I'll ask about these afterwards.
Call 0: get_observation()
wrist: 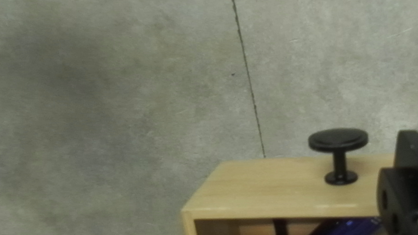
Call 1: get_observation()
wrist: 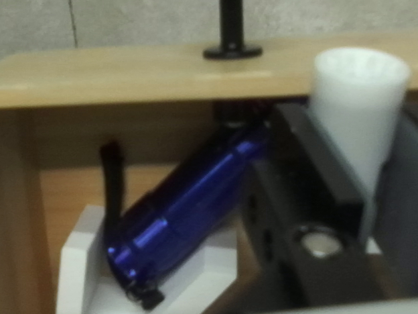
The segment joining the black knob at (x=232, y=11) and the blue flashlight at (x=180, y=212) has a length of 68 mm.
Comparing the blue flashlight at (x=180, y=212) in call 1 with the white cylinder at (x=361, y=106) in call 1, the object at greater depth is the blue flashlight.
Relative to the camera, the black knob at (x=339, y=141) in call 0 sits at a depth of 234 mm.
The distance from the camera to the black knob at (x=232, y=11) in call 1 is 210 mm.
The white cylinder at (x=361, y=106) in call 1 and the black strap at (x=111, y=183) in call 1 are 127 mm apart.
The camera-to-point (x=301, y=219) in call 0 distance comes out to 294 mm.
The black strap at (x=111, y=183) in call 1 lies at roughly 259 mm from the camera.
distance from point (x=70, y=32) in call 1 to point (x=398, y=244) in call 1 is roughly 217 mm
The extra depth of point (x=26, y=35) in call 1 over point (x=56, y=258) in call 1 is 61 mm.
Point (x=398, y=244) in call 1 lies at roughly 157 mm from the camera.
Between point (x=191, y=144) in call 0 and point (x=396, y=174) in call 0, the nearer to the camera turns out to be point (x=396, y=174) in call 0.
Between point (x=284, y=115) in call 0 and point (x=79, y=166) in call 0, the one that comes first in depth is point (x=284, y=115) in call 0.
